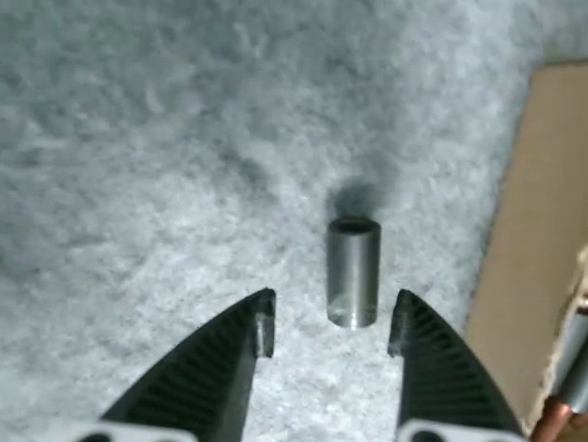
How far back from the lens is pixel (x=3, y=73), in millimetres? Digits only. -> 129
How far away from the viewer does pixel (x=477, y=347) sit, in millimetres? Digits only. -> 152
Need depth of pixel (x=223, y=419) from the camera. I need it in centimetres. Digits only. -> 8.4
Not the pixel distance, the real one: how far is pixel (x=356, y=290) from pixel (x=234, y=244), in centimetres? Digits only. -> 4.5
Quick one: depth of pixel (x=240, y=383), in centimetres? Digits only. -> 9.7
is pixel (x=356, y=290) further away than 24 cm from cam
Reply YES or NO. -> NO
